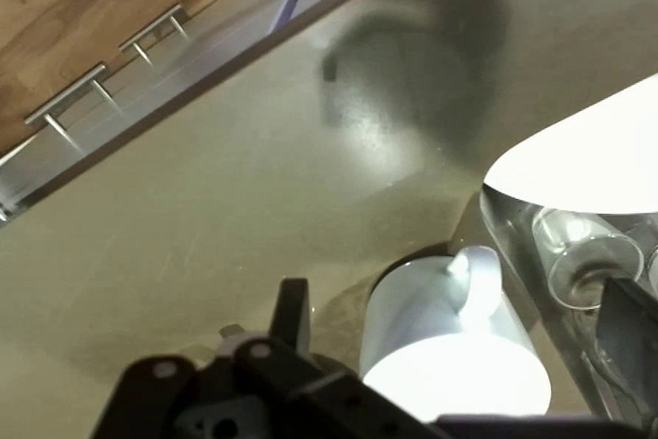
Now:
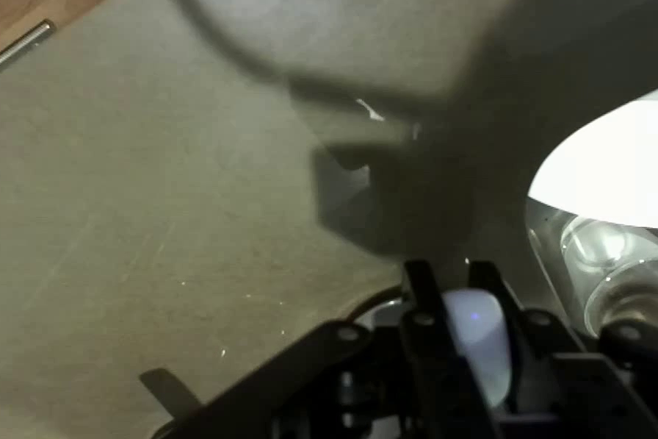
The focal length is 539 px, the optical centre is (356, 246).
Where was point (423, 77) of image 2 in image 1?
[411, 121]
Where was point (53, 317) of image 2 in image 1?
[162, 289]
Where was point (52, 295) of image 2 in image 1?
[163, 273]
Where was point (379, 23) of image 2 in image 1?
[382, 91]
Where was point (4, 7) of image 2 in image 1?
[36, 38]
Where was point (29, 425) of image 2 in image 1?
hidden
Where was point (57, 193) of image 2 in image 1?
[173, 202]
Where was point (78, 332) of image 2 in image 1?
[178, 299]
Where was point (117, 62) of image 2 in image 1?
[219, 119]
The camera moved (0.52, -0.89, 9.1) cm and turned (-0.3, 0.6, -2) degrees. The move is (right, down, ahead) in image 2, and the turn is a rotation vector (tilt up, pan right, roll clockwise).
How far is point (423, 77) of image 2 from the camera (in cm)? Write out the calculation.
Same point in image 1: (411, 121)
Lens distortion: small
Without the rotation = (411, 121) rotated by (0.3, -0.6, 2) degrees = (410, 120)
Parallax in y = 120 - 77 = 43 px
Pixels from centre = 120 - 246 = -126 px
Depth = (focal length * move down - pixels from centre * move ahead) / parallax = (539 * (-0.89) - (-126) * 9.1) / 43 = (-479.71 - (-1146.6)) / 43 = 666.89 / 43 = 15.5 cm
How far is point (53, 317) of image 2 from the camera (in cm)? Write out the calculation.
Same point in image 1: (162, 289)
Lens distortion: small
Without the rotation = (162, 289) rotated by (0.3, -0.6, 2) degrees = (154, 279)
Parallax in x = 154 - 53 = 101 px
Pixels from centre = 154 - 356 = -202 px
Depth = (focal length * move right - pixels from centre * move ahead) / parallax = (539 * 0.52 - (-202) * 9.1) / 101 = (280.28 - (-1838.2)) / 101 = 2118.48 / 101 = 21.0 cm
